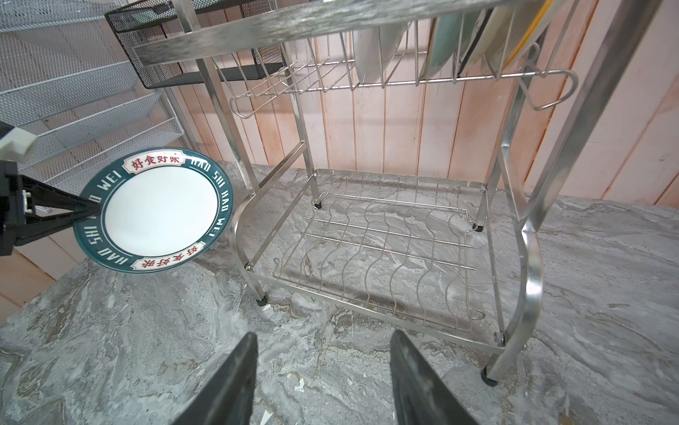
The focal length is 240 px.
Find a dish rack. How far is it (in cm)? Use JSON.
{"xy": [390, 250], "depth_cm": 42.4}
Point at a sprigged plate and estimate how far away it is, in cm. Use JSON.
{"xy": [161, 192], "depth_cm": 36.4}
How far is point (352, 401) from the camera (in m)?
0.275
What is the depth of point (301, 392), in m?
0.290
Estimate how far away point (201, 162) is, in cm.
38.9
